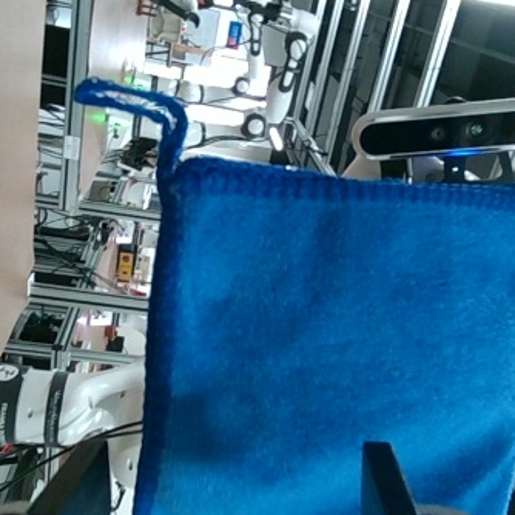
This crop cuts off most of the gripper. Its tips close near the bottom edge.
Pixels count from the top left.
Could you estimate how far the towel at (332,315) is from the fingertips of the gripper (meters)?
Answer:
0.055
